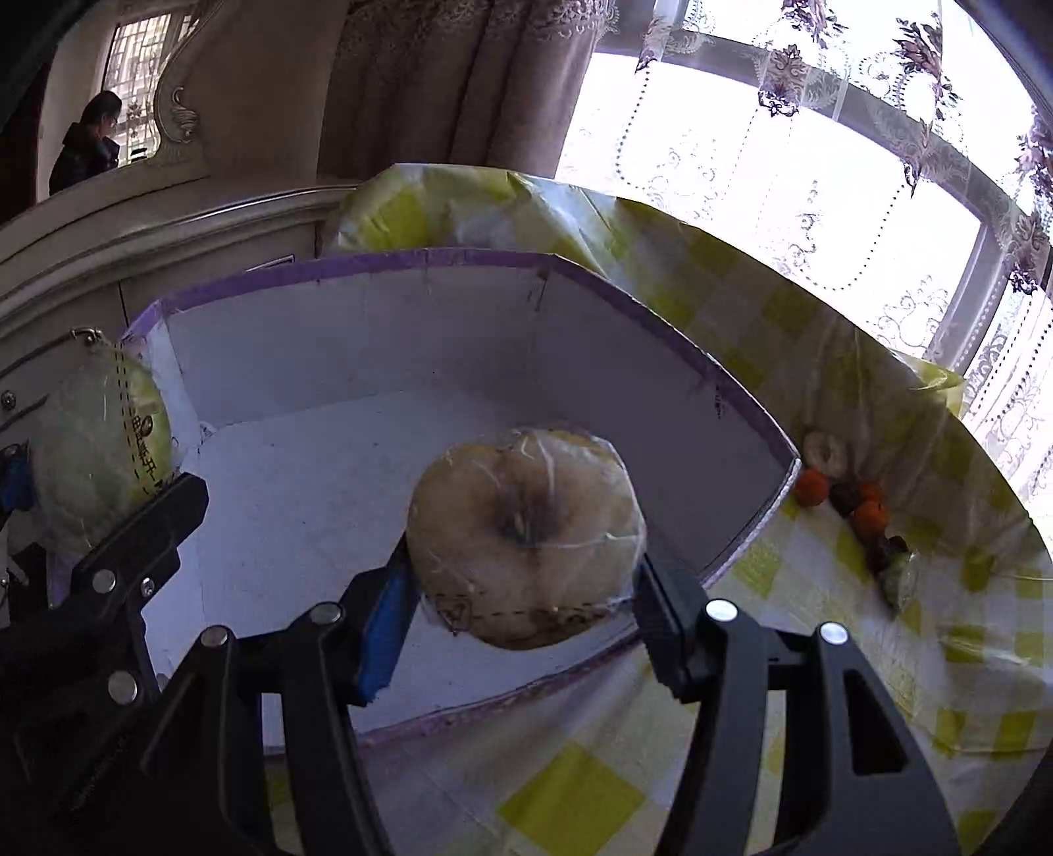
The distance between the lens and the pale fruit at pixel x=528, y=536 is 10 centimeters.
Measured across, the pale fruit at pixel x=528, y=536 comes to 6 centimeters.
